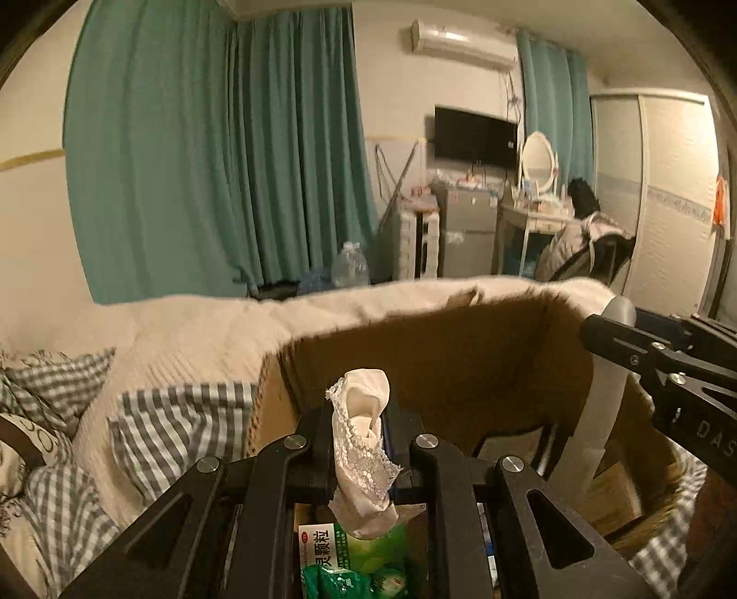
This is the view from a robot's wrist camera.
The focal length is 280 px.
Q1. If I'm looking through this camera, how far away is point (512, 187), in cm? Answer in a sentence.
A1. In camera coordinates, point (512, 187) has a depth of 177.2 cm.

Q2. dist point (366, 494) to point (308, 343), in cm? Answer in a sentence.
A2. distance from point (366, 494) to point (308, 343) is roughly 14.9 cm

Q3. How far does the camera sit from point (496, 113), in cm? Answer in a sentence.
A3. The picture puts point (496, 113) at a depth of 161.7 cm.

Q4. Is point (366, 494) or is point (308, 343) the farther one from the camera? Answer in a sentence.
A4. Of point (366, 494) and point (308, 343), the one sitting further away is point (308, 343).

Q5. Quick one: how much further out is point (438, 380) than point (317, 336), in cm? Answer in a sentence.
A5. The additional distance from the camera to point (438, 380), beyond point (317, 336), is 4.4 cm.

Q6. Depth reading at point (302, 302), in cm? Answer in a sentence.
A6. The z-distance from the camera to point (302, 302) is 52.0 cm.

